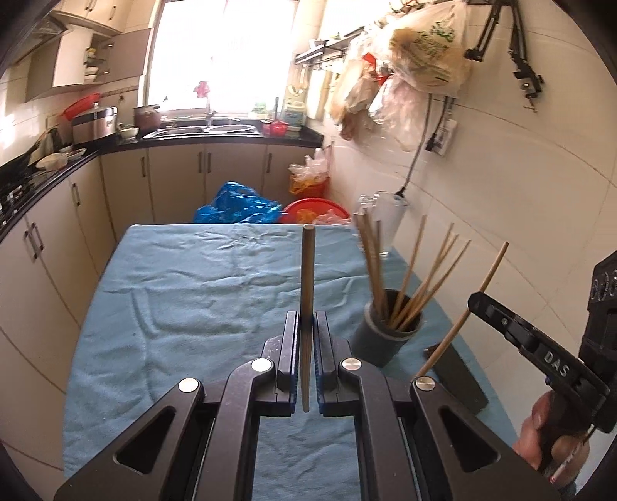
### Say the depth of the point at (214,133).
119.4 cm

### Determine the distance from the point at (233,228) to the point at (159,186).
103.1 cm

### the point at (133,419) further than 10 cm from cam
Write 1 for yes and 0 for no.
1

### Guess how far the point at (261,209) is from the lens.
75.3 cm

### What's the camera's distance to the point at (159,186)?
120.0 cm

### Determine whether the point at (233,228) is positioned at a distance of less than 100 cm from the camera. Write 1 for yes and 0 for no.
1

